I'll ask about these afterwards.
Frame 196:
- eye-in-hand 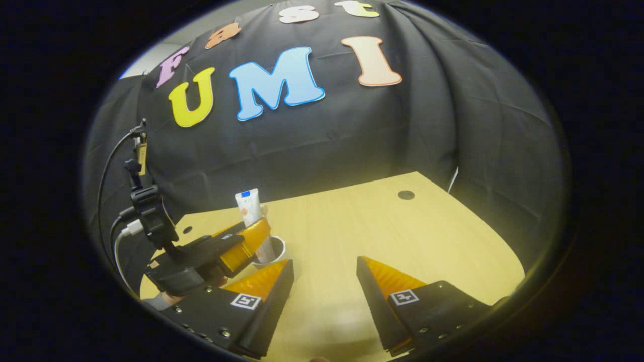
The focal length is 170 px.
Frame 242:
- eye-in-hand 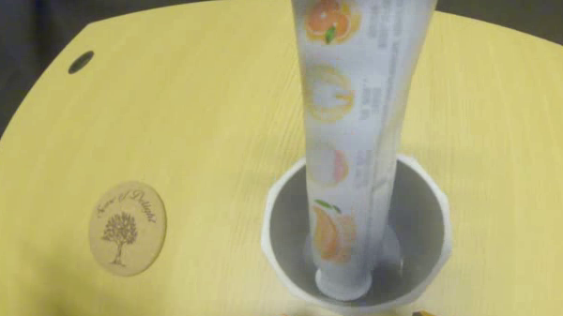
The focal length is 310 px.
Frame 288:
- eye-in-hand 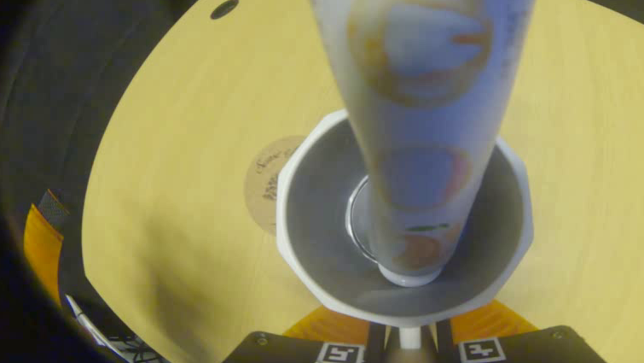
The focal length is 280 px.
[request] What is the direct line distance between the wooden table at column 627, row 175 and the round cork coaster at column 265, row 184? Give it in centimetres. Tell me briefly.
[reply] ~30.5 cm
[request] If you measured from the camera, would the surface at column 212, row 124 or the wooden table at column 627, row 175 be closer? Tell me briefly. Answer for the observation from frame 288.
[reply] The wooden table at column 627, row 175.
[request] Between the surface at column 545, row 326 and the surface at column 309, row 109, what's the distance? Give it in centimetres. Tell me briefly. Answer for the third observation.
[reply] Straight line: 27.7 cm.
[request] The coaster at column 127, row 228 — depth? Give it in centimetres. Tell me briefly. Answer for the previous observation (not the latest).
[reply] It's about 22.8 cm away.
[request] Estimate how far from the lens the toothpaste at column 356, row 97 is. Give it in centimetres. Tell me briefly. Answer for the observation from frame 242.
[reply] Close to 6.8 cm.
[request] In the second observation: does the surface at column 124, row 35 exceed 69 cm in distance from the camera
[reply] no
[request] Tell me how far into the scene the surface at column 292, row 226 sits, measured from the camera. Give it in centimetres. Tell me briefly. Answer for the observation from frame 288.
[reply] About 8.2 cm from the camera.
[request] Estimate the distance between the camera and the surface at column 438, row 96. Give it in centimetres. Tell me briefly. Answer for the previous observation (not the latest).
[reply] I'd estimate 24.9 cm.
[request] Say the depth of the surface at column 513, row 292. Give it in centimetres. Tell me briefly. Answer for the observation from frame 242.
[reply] Its depth is about 14.5 cm.
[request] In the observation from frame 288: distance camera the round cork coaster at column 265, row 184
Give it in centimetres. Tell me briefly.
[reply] Estimated at 22.3 cm.
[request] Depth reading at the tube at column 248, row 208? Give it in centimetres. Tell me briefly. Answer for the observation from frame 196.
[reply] Its depth is about 24.3 cm.
